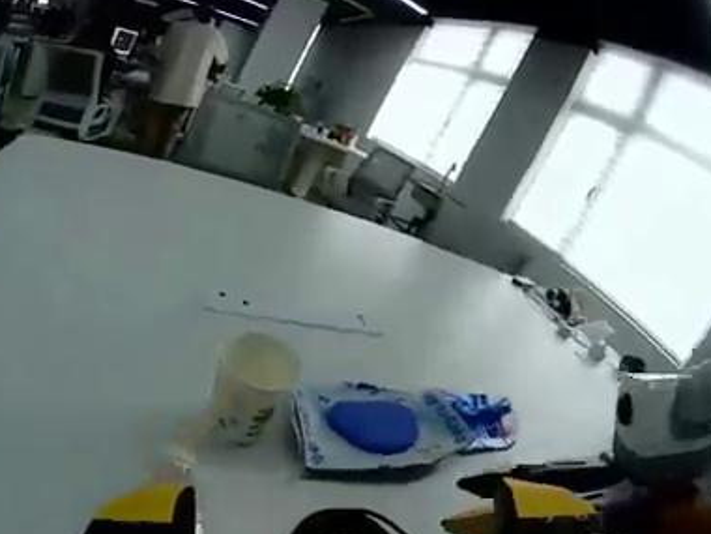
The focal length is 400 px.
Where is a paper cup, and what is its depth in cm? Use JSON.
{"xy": [261, 366], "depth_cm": 31.8}
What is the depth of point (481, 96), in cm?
312.6
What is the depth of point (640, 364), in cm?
131.4
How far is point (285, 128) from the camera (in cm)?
152.0
